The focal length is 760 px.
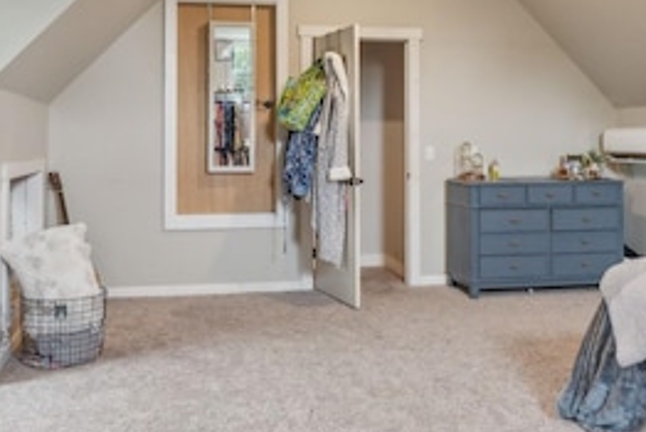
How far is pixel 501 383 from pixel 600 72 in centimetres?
338

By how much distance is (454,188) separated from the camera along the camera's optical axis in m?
5.81

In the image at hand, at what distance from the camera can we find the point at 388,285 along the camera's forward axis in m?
5.99

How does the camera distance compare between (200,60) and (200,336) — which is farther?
(200,60)

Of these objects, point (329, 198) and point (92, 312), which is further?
point (329, 198)

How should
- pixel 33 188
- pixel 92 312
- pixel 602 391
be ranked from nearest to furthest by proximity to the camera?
pixel 602 391 → pixel 92 312 → pixel 33 188

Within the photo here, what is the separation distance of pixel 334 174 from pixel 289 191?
0.52 meters

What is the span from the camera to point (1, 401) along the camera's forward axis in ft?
11.3

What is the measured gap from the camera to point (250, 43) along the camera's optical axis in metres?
5.57

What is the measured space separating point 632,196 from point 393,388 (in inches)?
142

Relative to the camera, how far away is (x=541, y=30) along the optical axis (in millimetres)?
6077

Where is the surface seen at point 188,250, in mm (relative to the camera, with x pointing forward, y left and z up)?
(5601, 985, -235)

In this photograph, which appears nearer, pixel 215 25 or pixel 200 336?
pixel 200 336

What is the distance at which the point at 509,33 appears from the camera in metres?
6.01

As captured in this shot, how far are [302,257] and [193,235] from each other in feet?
2.73

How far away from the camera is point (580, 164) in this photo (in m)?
6.00

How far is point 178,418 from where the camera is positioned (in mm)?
3229

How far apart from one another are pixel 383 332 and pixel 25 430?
213 centimetres

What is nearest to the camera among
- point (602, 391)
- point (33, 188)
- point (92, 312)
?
point (602, 391)

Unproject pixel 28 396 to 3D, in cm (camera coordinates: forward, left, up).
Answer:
(351, 133, -80)

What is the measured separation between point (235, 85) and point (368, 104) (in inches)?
68.3

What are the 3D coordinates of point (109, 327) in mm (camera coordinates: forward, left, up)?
(4696, 1299, -659)

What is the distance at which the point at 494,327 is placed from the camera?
466 centimetres
